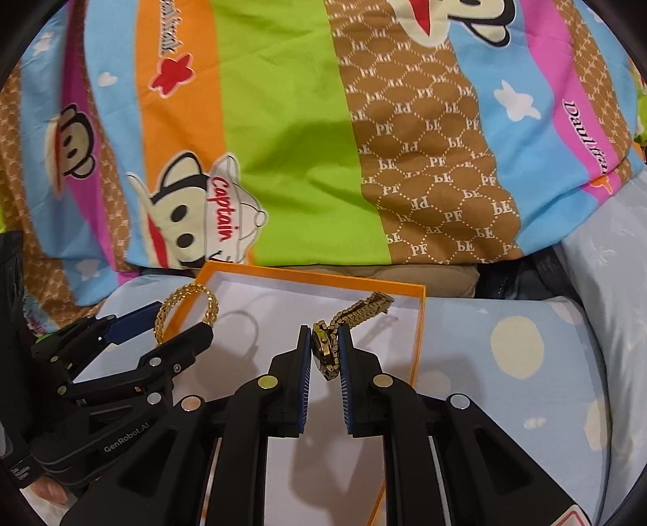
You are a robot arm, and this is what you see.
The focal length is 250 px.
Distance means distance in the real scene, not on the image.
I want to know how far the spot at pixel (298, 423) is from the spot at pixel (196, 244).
Straight line: 28.9 centimetres.

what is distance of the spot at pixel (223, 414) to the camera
Around 6.4 centimetres.

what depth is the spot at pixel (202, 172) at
Estimated at 27.3 centimetres.

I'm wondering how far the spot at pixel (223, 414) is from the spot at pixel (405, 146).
Around 25.3 centimetres, point to point.

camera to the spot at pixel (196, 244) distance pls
The spot at pixel (196, 244) sits about 29.1 centimetres away.

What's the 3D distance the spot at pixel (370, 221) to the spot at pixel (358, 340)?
Close to 13.2 centimetres.

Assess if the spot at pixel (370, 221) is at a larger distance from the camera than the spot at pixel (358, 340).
Yes.

